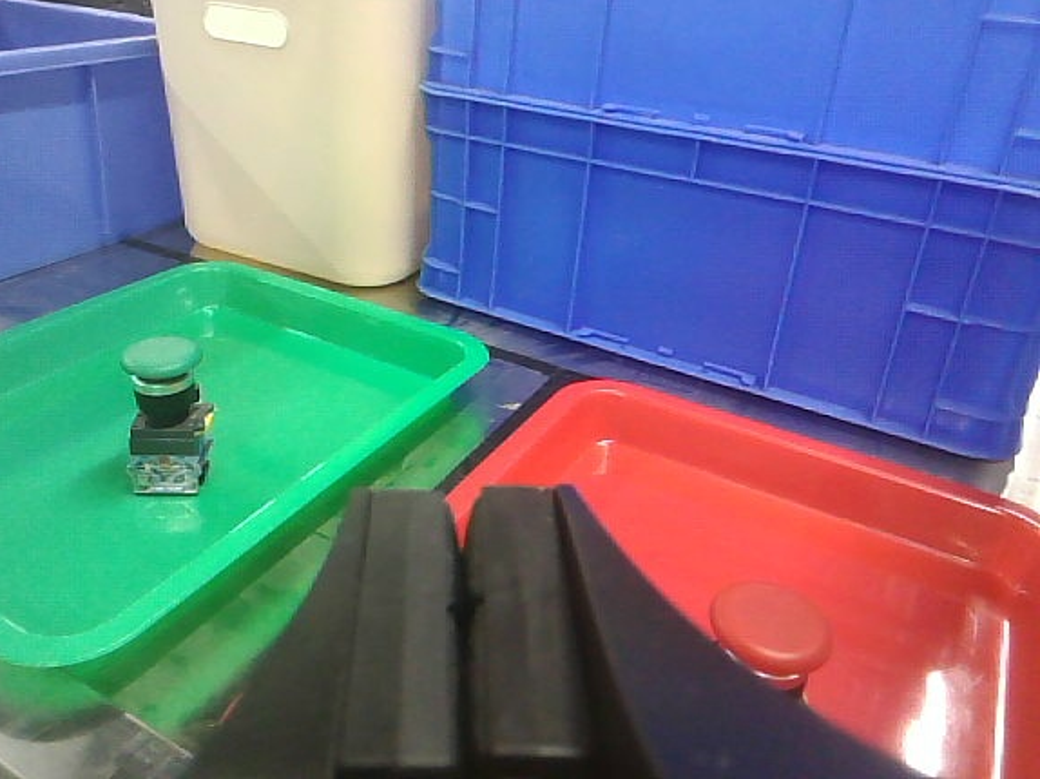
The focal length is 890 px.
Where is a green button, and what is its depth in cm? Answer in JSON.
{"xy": [163, 357], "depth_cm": 43.3}
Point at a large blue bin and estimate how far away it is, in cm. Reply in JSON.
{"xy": [28, 154], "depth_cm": 68.1}
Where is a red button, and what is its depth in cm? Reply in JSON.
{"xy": [769, 625], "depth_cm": 29.1}
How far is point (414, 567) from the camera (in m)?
0.09
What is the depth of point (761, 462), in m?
0.48
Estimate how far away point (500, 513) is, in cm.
10.7
